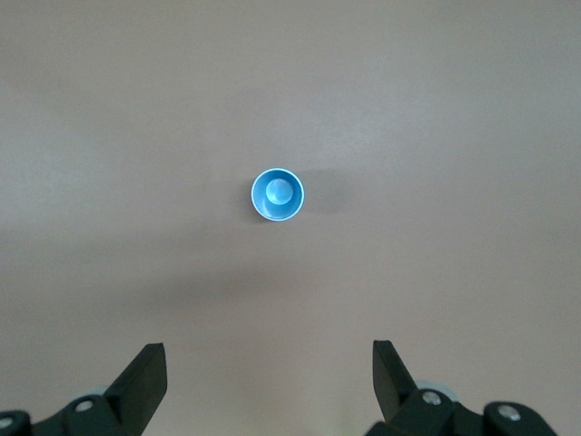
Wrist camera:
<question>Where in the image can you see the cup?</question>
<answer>277,195</answer>
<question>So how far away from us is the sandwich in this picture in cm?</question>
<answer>sandwich not found</answer>
